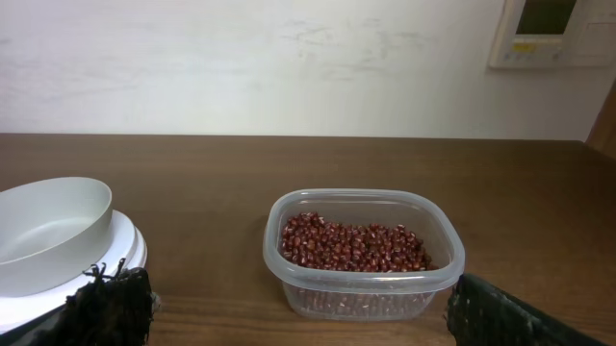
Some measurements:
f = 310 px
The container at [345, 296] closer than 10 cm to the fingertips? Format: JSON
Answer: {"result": false}
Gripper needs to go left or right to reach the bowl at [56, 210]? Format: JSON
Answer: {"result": "left"}
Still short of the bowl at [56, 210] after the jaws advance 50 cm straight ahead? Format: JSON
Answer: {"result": false}
